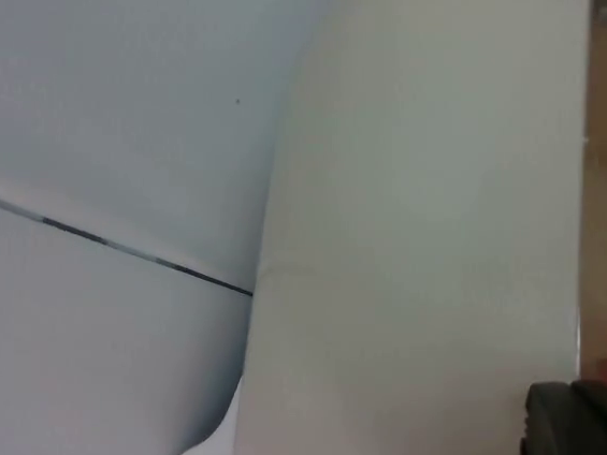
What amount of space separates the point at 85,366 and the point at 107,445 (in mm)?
68

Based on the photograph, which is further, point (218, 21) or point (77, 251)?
point (218, 21)

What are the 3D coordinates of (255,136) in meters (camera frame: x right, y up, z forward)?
(-0.036, 0.068, 0.495)

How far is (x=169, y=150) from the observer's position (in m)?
0.417

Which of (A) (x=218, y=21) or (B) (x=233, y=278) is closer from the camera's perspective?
(A) (x=218, y=21)

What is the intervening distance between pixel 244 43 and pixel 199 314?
0.619 ft

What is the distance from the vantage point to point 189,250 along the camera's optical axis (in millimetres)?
442

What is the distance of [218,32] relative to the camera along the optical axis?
428 mm

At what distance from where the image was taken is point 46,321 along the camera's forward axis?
0.344 m

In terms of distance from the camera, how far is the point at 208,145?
0.450m

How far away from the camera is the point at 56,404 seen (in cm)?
36.6

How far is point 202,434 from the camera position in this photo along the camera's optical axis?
1.590 feet

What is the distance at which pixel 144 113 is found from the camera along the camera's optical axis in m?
0.389

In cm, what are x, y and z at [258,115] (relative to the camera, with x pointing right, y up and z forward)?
(-3.3, 8.3, 49.1)

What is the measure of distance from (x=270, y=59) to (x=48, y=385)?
270 mm

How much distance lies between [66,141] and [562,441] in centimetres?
30.7

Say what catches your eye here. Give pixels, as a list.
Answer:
- raised lid (424,250)

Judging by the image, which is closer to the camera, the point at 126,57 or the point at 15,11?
the point at 15,11
